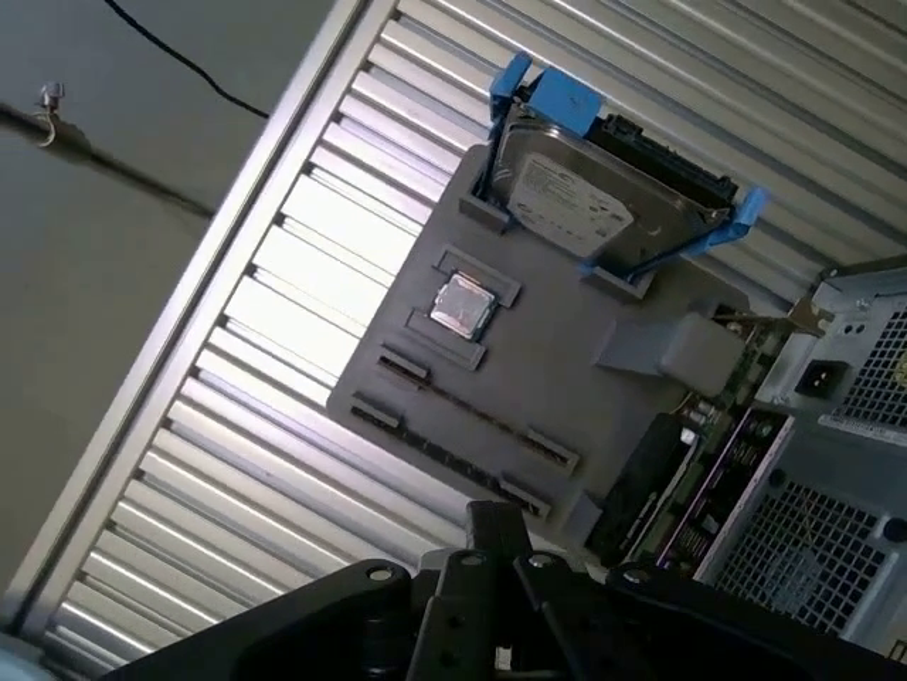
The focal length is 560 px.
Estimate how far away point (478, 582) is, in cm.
10.2
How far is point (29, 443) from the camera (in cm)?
117.5
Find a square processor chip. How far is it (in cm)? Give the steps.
Pixel: (464, 305)
Edge pixels: (438, 291), (486, 321)
Span in pixels = √((486 − 438)² + (321 − 291)²) = 57 px
Physical span ≈ 3.6 cm
Distance from the camera = focal length × physical span ÷ span in pixels = 560 × 3.6 ÷ 57 = 35.4 cm
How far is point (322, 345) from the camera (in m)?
0.378
